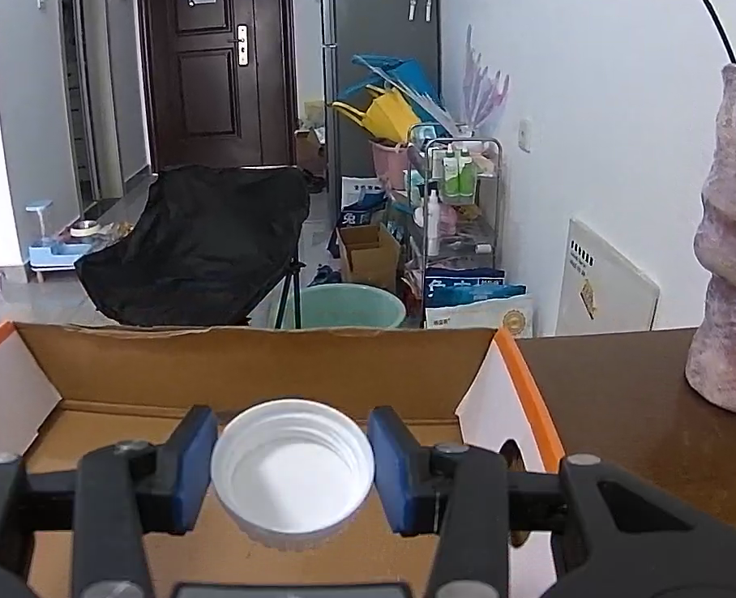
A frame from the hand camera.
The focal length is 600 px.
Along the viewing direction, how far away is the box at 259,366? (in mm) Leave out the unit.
375
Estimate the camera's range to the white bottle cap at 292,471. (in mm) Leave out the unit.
134
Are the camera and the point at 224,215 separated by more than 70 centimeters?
Yes.
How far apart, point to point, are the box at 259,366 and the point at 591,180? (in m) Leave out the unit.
1.115
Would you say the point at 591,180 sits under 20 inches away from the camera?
No.
